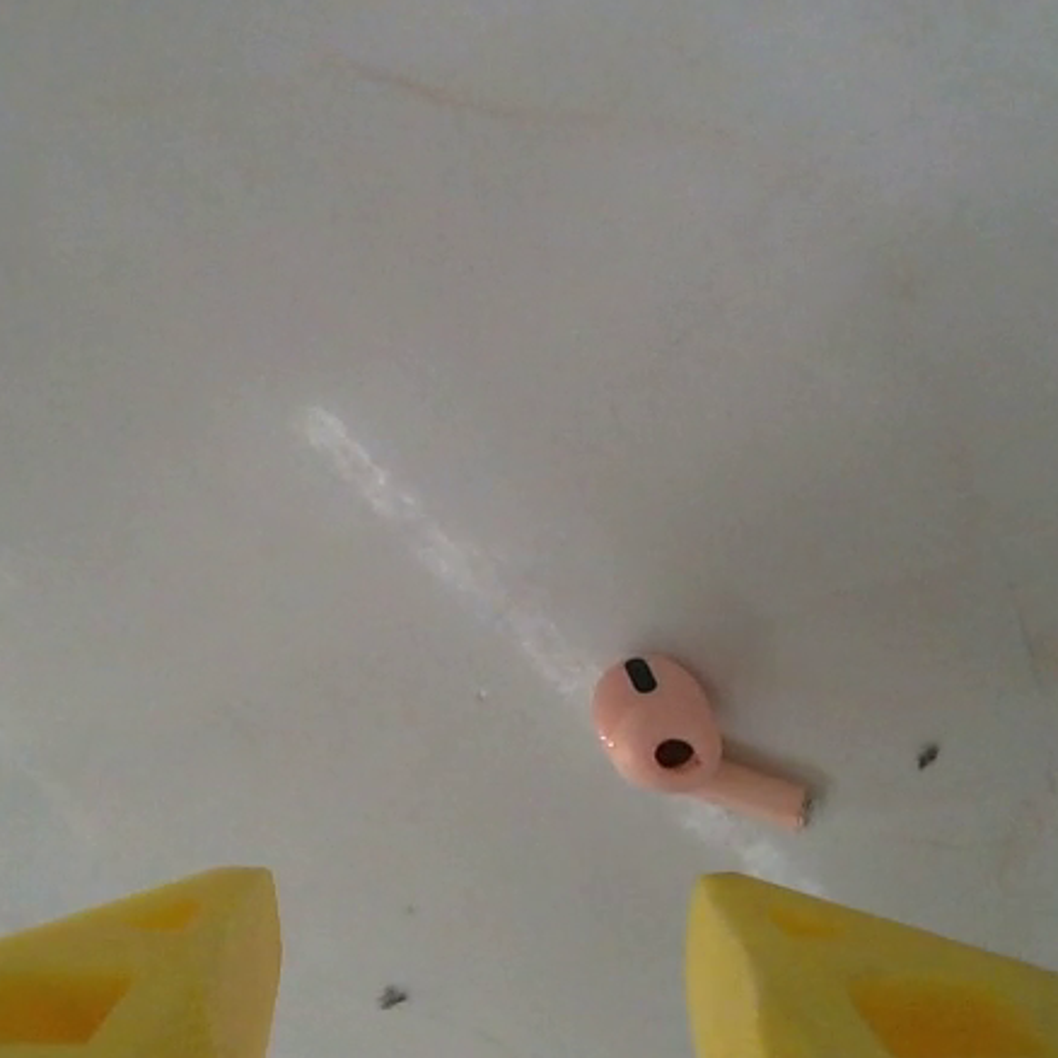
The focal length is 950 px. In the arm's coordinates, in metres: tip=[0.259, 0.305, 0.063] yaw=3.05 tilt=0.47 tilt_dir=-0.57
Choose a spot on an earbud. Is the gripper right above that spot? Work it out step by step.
Earbud: at (653, 713)
Where the gripper would land: (596, 764)
Offset right in the picture ~ 0.007 m
Offset up in the picture ~ 0.009 m
Picture right, in the arm's axes = (cos(yaw), sin(yaw)) = (cos(3.05), sin(3.05)) = (-0.996, 0.091)
Picture up, in the arm's axes = (-sin(yaw), cos(yaw)) = (-0.091, -0.996)
Move = offset right * picture right + offset up * picture up = 0.007 * (-0.996, 0.091) + 0.009 * (-0.091, -0.996) = (-0.008, -0.008) m
New position = tip + move = (0.259, 0.305) + (-0.008, -0.008) = (0.251, 0.297) m
Distance to move = sqrt((-0.008)**2 + (-0.008)**2) = 0.011 m
Lined up (within 0.02 m)? 0.011 < 0.02, so yes
